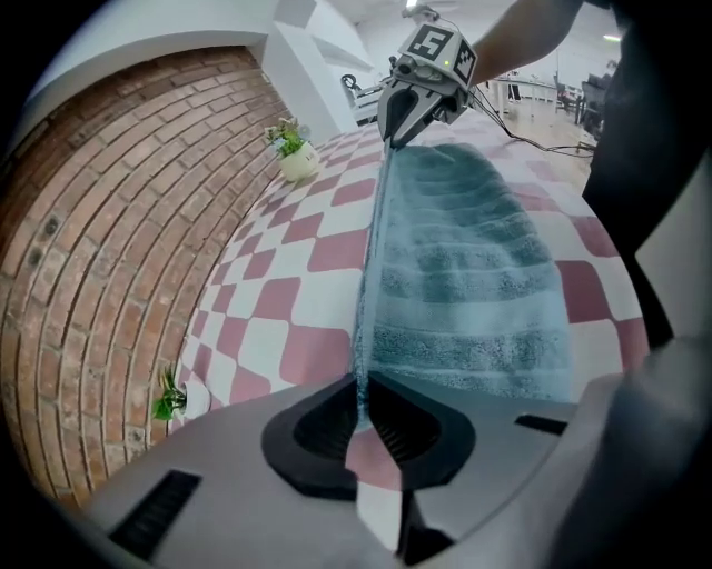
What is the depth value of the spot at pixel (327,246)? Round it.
I'd estimate 9 in.
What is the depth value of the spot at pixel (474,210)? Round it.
I'd estimate 6 in.
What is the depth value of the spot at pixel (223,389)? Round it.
I'd estimate 7 in.
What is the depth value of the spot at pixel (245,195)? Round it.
I'd estimate 19 in.
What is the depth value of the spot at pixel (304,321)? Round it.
I'd estimate 7 in.
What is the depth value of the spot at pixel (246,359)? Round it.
I'd estimate 8 in.
